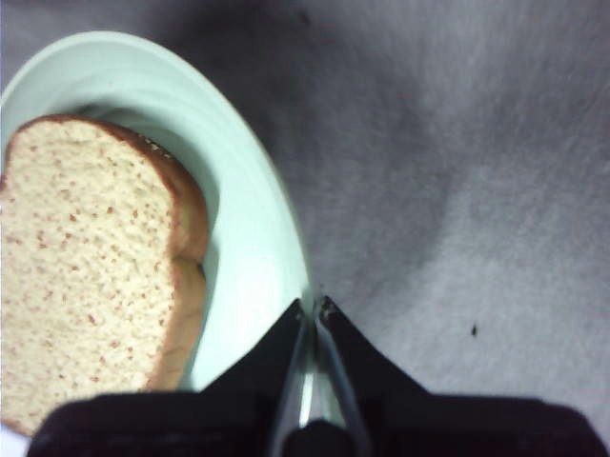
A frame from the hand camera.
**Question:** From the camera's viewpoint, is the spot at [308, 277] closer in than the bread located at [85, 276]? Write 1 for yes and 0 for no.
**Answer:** 1

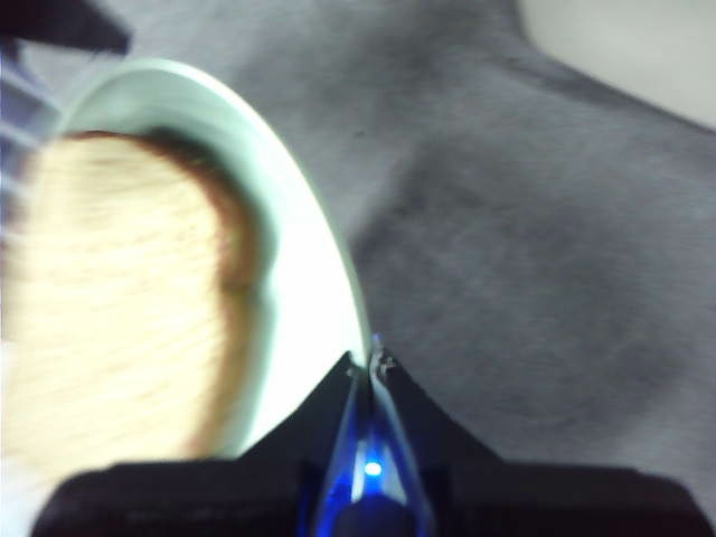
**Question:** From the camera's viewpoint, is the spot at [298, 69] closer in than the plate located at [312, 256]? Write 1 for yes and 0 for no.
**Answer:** 0

